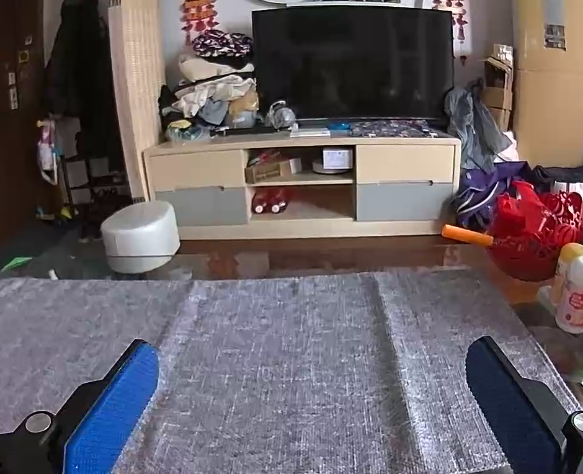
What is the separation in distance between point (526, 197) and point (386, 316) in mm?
374

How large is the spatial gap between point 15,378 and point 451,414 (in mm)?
565

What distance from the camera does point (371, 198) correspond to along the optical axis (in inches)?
67.52

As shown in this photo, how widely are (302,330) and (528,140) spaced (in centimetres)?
178.0

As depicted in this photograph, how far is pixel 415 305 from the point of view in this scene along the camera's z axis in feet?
1.795

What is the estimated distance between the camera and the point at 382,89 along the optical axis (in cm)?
189.3

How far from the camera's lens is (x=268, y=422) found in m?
0.365

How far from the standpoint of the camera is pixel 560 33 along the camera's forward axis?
1351mm

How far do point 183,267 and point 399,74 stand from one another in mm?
1659

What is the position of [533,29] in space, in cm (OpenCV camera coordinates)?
(122.6, -107.1, 145.5)

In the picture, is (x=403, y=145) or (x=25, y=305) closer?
(x=25, y=305)

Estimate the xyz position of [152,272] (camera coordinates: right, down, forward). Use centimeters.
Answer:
(-27.2, 6.8, 71.4)

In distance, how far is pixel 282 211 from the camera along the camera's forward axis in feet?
6.140

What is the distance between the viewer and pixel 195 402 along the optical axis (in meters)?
0.396

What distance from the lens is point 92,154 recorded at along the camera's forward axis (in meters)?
2.060

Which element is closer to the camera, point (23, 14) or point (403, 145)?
point (403, 145)

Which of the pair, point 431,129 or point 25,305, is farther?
point 431,129

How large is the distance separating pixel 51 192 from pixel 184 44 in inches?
51.76

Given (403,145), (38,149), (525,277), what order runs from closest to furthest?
(525,277) < (403,145) < (38,149)

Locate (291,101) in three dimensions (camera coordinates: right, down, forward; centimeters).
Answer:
(-0.6, -71.9, 194.5)

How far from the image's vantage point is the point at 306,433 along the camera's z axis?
13.74 inches

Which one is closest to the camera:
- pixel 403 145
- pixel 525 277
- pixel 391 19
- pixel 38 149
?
pixel 525 277

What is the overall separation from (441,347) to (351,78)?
174.2 cm
